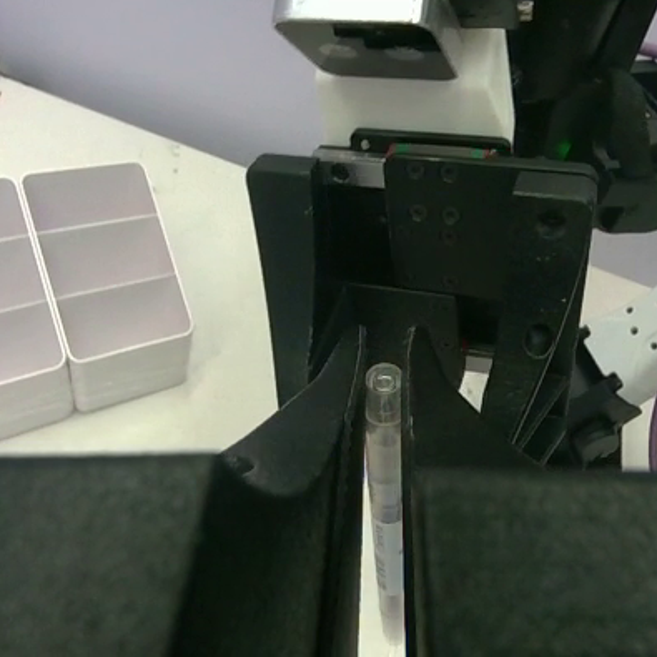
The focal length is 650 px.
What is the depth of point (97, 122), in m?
0.79
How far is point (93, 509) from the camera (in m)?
0.03
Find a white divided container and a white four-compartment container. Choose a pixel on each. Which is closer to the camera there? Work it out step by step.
White divided container: at (103, 245), depth ≈ 53.6 cm
White four-compartment container: at (37, 303), depth ≈ 48.0 cm
Depths: 48.0 < 53.6
Closer: white four-compartment container
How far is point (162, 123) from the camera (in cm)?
84.0
